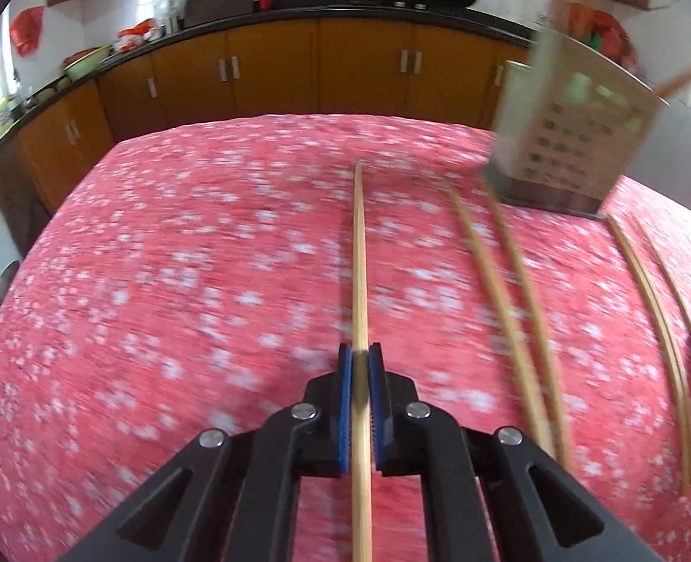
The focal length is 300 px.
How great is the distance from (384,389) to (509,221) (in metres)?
0.170

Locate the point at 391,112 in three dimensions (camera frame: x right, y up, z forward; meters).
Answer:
(0.200, 0.753, 1.171)

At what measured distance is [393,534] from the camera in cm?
8.2

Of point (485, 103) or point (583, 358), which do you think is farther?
point (485, 103)

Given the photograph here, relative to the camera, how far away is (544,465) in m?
0.050

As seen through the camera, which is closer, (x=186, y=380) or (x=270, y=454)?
(x=270, y=454)

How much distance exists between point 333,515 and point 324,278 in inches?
4.50

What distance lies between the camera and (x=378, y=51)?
93.9cm

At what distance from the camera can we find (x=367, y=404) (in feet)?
0.371

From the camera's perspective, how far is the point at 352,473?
9.7cm

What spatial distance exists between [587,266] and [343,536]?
22.6 centimetres

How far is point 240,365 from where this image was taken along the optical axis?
12.6 centimetres

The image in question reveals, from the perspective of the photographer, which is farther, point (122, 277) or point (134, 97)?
point (134, 97)

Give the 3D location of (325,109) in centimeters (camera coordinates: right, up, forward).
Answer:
(-9.4, 75.0, 115.5)

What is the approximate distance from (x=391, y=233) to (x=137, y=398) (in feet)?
0.560

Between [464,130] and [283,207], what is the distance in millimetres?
230

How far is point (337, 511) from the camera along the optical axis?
3.50 inches

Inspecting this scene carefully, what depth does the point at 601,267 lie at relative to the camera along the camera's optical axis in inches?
6.58

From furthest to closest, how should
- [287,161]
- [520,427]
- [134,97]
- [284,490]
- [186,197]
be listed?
[134,97] > [287,161] > [186,197] > [520,427] > [284,490]

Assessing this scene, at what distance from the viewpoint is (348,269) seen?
0.162 m

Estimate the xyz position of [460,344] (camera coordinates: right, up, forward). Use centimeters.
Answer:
(5.5, -3.1, 13.4)

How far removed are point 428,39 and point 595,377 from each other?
4.267 feet

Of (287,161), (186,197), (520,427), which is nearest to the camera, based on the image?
(520,427)
